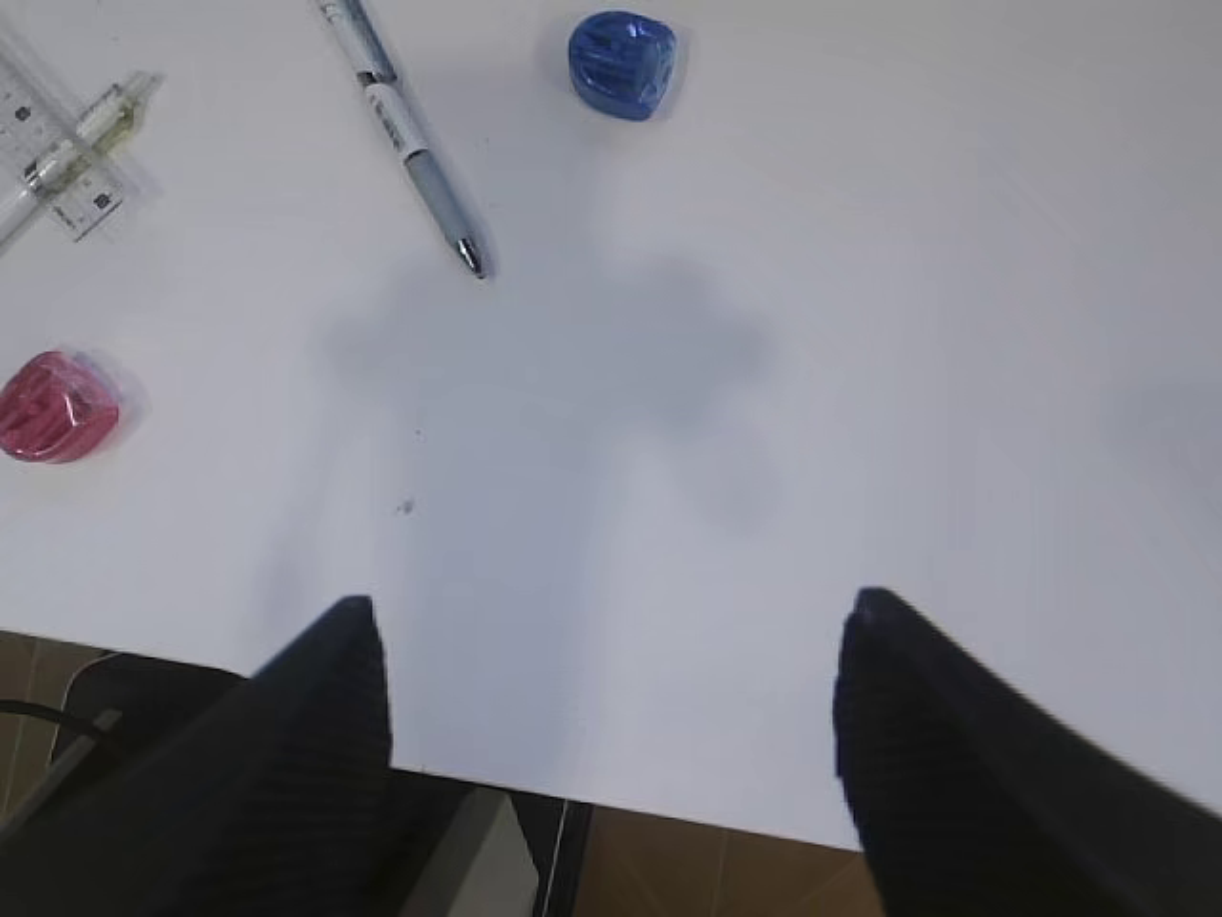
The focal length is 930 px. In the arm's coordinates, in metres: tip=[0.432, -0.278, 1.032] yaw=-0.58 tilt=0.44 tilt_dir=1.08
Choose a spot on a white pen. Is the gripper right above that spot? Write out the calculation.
White pen: at (461, 230)
Where the gripper would land: (620, 492)
Error right in the picture: about -0.062 m
Error up in the picture: about 0.103 m
Picture right, in the arm's axes = (cos(yaw), sin(yaw)) = (cos(-0.58), sin(-0.58)) = (0.836, -0.548)
Picture up, in the arm's axes = (-sin(yaw), cos(yaw)) = (0.548, 0.836)
Move = error right * picture right + error up * picture up = -0.062 * (0.836, -0.548) + 0.103 * (0.548, 0.836) = (0.005, 0.120) m
Target = tip + move = (0.432, -0.278) + (0.005, 0.120) = (0.437, -0.158) m
Distance to move = sqrt(0.005^2 + 0.120^2) = 0.120 m
Lined up (within 0.02 m)? 0.120 >= 0.02, so no
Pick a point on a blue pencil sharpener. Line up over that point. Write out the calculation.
Blue pencil sharpener: at (621, 52)
Where the gripper would land: (620, 492)
Error right in the picture: about 0.002 m
Error up in the picture: about 0.171 m
Picture right, in the arm's axes = (cos(yaw), sin(yaw)) = (cos(-0.58), sin(-0.58)) = (0.836, -0.548)
Picture up, in the arm's axes = (-sin(yaw), cos(yaw)) = (0.548, 0.836)
Move = error right * picture right + error up * picture up = 0.002 * (0.836, -0.548) + 0.171 * (0.548, 0.836) = (0.095, 0.142) m
Target = tip + move = (0.432, -0.278) + (0.095, 0.142) = (0.527, -0.136) m
Distance to move = sqrt(0.095^2 + 0.142^2) = 0.171 m
Lined up before the move (within 0.02 m)? 0.171 >= 0.02, so no
